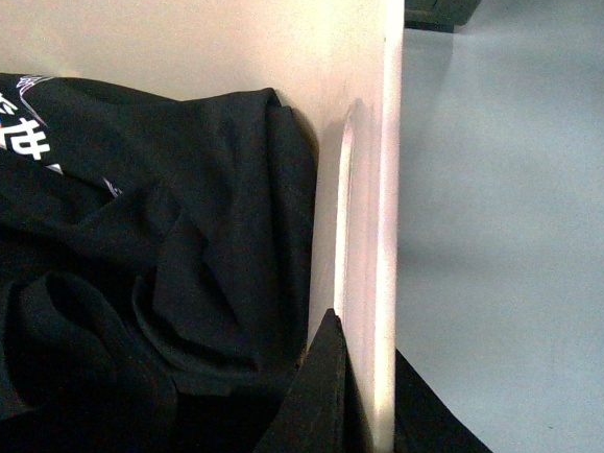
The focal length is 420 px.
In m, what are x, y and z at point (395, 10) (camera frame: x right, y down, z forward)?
(0.017, -0.040, 0.076)

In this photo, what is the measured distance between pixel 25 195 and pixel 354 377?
24.6cm

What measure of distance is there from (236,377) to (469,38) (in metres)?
0.278

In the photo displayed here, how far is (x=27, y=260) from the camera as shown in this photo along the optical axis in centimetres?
24.0

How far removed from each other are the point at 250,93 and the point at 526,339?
0.770 feet

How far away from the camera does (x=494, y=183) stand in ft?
0.949

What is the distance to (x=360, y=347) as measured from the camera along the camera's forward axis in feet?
0.251

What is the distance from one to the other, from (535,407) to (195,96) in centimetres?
28.9

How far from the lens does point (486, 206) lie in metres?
0.287

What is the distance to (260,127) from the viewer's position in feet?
0.684

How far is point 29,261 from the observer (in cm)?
24.0

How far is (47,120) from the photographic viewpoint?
247 mm

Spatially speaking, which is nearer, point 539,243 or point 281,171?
point 281,171

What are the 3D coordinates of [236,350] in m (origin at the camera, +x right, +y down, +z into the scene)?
(-0.031, 0.059, 0.197)

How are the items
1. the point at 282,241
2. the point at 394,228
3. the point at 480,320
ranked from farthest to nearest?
the point at 480,320 → the point at 282,241 → the point at 394,228

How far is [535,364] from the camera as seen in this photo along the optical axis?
27.1 centimetres

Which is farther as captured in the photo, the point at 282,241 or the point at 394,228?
the point at 282,241

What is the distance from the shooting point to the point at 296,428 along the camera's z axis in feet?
0.209

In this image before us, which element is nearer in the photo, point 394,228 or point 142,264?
point 394,228

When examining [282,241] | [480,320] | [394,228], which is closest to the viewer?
[394,228]

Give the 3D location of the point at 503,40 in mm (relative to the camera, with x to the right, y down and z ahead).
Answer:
(147, -136, 301)

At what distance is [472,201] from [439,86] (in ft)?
0.278
